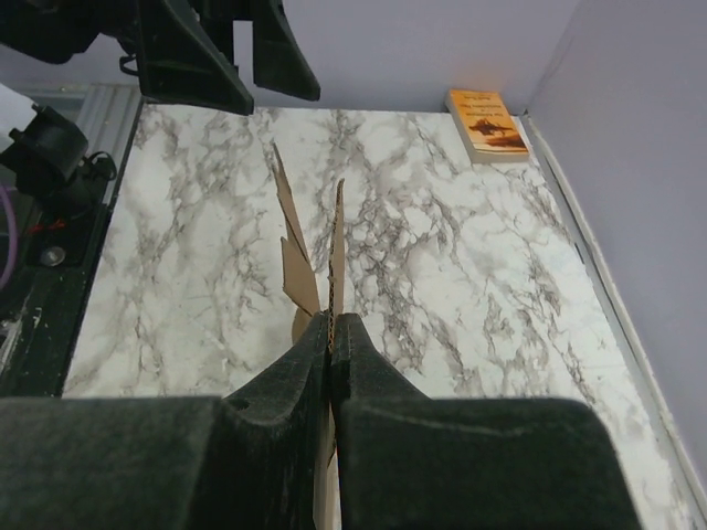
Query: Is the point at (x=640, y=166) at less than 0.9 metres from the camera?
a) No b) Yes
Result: b) Yes
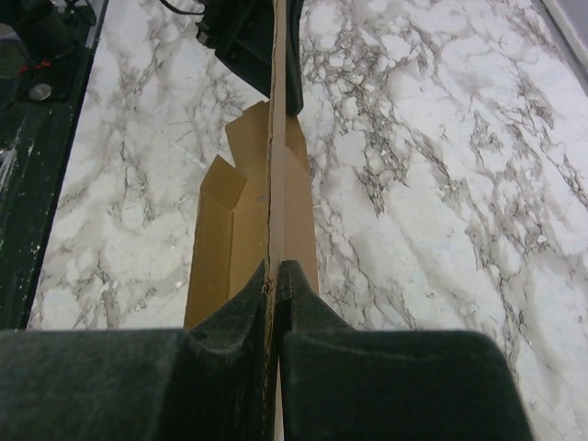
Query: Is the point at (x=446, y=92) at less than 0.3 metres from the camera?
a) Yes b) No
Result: b) No
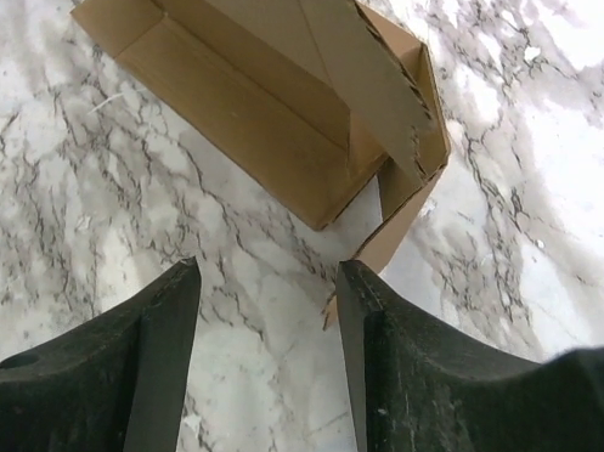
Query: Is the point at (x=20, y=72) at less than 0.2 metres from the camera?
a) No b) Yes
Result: a) No
